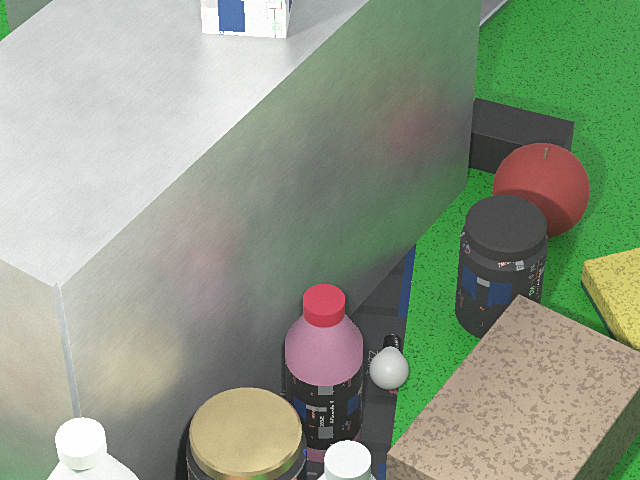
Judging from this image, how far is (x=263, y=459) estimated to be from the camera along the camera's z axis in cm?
116.3

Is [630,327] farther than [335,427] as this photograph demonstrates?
Yes

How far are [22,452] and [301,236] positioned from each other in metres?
0.256

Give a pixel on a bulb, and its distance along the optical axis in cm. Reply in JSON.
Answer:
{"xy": [389, 365], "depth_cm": 133.0}

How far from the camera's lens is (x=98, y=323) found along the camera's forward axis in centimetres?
105.9

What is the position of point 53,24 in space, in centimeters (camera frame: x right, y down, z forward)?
(-18.2, -14.7, 117.5)

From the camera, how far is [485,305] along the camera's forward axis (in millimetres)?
1350

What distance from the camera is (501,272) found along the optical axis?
1.319 metres

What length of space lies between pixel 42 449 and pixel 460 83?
47.5cm

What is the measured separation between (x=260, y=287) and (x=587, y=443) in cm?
25.8

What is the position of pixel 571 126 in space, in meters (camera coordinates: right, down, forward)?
(0.220, -0.099, 1.502)

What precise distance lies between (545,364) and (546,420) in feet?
0.173

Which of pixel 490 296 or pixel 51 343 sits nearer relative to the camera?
pixel 51 343

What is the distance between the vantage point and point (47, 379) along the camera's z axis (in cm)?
107.9

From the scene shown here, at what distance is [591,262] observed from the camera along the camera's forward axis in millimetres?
1408

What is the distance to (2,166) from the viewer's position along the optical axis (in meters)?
1.076

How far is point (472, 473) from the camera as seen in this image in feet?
3.939

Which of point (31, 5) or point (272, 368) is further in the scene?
point (31, 5)

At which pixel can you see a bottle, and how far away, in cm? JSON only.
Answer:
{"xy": [325, 371], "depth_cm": 122.6}
